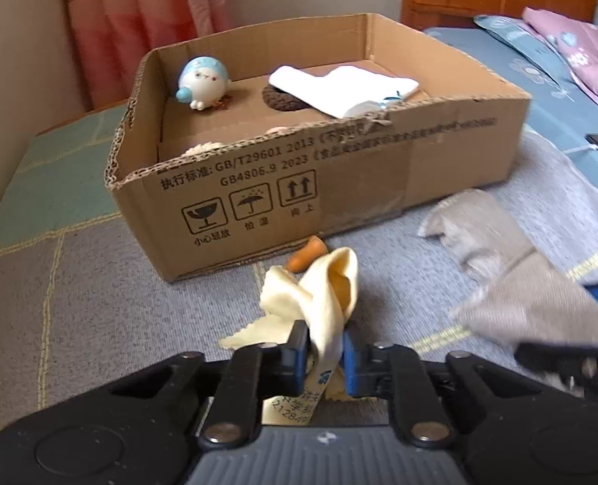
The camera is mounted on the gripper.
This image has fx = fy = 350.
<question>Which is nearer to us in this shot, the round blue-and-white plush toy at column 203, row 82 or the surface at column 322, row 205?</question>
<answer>Should be the surface at column 322, row 205.</answer>
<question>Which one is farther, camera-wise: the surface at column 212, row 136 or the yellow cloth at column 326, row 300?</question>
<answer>Farther: the surface at column 212, row 136</answer>
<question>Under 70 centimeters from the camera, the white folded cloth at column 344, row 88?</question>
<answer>Yes.</answer>
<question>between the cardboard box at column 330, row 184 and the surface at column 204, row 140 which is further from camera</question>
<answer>It's the surface at column 204, row 140.</answer>
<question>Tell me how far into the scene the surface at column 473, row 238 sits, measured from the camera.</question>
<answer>Depth: 18.3 centimeters.</answer>
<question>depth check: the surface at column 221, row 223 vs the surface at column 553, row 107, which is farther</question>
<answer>The surface at column 553, row 107.</answer>
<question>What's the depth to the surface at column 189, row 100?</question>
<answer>I'd say 28.6 centimeters.</answer>
